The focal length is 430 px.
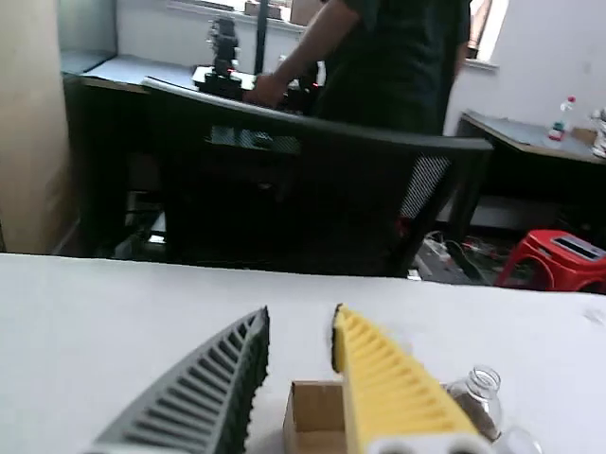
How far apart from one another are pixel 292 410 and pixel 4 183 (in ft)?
3.711

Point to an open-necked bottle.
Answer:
(477, 389)

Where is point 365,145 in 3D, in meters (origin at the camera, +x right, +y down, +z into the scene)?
(0.089, -0.121, 0.623)

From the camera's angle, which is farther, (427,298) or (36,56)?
(36,56)

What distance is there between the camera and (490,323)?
0.482 metres

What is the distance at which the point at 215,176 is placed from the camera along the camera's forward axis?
24.51 inches

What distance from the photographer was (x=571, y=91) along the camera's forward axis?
6.804 ft

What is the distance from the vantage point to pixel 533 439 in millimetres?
356

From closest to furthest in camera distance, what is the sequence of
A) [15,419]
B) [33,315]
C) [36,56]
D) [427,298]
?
1. [15,419]
2. [33,315]
3. [427,298]
4. [36,56]

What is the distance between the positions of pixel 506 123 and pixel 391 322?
5.920 ft

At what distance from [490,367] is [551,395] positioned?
0.056 m

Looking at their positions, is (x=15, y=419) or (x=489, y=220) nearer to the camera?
(x=15, y=419)

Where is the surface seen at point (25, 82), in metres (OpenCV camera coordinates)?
(-0.727, -0.378, 1.111)

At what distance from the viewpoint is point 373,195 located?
2.241ft

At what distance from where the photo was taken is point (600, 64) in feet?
6.633

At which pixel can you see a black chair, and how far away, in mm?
(312,190), 663 mm

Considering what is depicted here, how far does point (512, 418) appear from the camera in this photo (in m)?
0.372

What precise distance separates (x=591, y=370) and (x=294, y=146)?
0.441 metres

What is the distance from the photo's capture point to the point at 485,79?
202.2 centimetres
